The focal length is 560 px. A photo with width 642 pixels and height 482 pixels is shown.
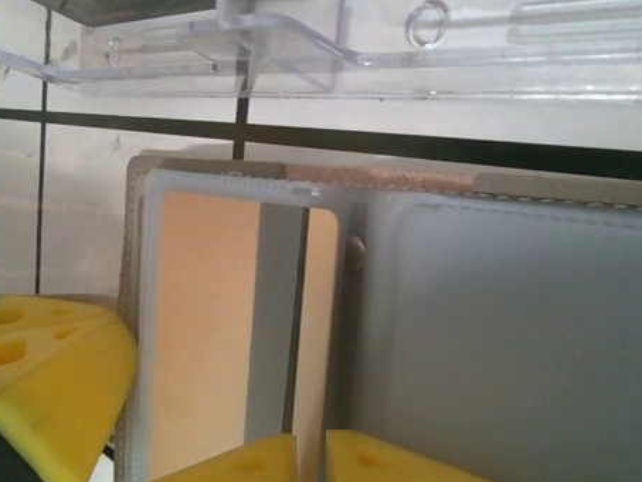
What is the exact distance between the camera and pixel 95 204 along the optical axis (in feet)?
0.549

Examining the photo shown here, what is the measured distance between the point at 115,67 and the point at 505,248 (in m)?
0.124

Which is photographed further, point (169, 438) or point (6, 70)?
point (6, 70)

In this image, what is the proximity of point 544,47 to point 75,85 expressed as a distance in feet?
0.465

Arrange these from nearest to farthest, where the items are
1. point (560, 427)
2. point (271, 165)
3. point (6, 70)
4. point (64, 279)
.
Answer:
point (560, 427) → point (271, 165) → point (64, 279) → point (6, 70)

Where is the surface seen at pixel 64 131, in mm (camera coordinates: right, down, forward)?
(-83, -35, 178)

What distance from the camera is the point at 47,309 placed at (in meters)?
0.138

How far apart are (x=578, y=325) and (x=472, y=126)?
3.5 cm

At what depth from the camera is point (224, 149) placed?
130 millimetres

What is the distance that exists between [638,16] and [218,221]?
7.7cm

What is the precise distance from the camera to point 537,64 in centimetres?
8.5

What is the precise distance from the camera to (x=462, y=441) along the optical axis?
3.32 inches

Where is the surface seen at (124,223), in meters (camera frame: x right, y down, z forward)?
(-0.056, -0.005, 0.157)

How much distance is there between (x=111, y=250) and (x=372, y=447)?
11.0 cm

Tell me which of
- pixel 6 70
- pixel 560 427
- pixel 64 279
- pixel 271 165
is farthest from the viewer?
pixel 6 70

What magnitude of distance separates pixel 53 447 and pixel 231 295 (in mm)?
50

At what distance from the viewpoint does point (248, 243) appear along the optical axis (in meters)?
0.107

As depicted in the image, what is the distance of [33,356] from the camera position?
11.8 centimetres

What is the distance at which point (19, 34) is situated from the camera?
0.646ft

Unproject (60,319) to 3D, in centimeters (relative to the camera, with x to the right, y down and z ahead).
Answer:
(-6.4, 1.9, 13.3)

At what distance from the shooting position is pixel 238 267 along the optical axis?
109mm

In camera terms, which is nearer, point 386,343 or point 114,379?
point 386,343
